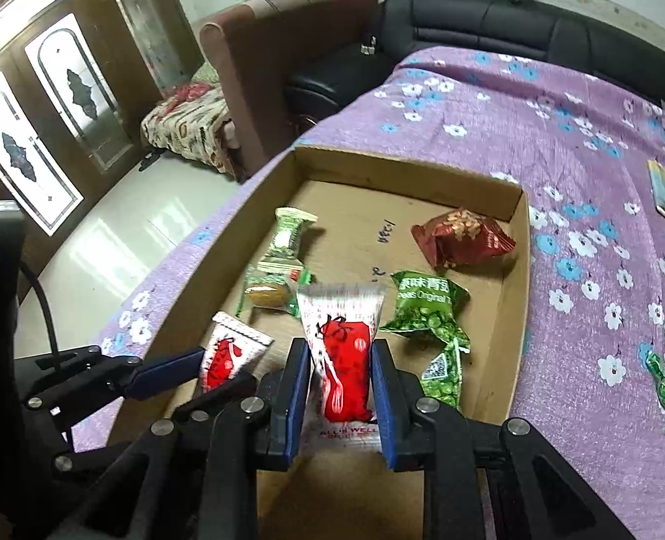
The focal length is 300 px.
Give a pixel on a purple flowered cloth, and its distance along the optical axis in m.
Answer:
[563,132], 0.267 m

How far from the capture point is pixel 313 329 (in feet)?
0.387

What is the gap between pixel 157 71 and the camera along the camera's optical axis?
6.786 feet

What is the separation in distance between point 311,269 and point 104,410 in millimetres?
217

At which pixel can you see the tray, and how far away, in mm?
(406, 170), 224 mm

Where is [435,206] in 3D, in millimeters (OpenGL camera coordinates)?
(84, 52, -234)

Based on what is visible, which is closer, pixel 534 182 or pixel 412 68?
pixel 534 182

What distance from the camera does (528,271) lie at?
0.149m

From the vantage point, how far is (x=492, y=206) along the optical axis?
0.209 metres

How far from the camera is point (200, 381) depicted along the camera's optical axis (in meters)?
0.154

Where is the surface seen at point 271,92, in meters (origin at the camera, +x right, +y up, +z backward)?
(-0.257, 0.736, -1.083)

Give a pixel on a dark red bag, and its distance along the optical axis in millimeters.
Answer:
[461,239], 179 millimeters

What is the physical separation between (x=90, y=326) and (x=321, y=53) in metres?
1.891

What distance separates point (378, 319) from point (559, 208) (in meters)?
0.213

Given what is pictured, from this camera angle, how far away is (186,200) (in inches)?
67.13

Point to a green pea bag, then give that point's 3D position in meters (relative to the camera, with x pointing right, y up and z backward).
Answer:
[424, 305], at (0.050, -0.020, -0.159)

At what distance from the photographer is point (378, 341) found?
11.4cm

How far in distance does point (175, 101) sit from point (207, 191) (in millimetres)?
888

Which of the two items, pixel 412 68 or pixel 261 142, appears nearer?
pixel 412 68

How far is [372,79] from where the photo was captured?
1.067 meters

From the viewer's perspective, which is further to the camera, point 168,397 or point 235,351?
point 168,397
